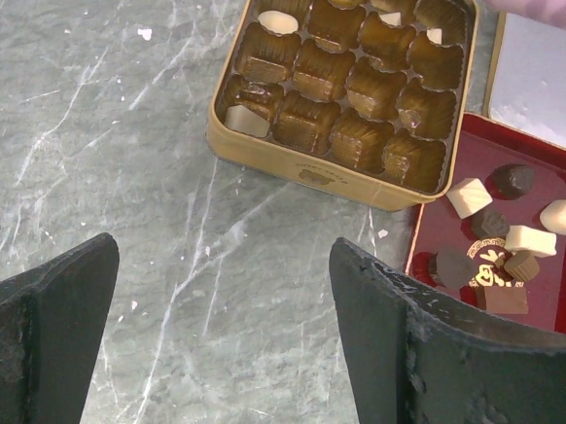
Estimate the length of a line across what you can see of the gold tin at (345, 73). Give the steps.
Actual size ~ 18.0 cm
Edges: (234, 38), (462, 111)
Apparent size = sqrt((462 - 234)**2 + (111 - 38)**2) = 239 px
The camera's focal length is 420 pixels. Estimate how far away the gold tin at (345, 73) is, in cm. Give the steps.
Distance = focal length * actual size / apparent size = 420 * 18.0 / 239 = 31.6 cm
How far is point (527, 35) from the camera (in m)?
0.41
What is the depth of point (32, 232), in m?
0.31
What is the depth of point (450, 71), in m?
0.33
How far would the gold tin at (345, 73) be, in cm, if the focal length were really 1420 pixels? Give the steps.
Distance = focal length * actual size / apparent size = 1420 * 18.0 / 239 = 106.9 cm
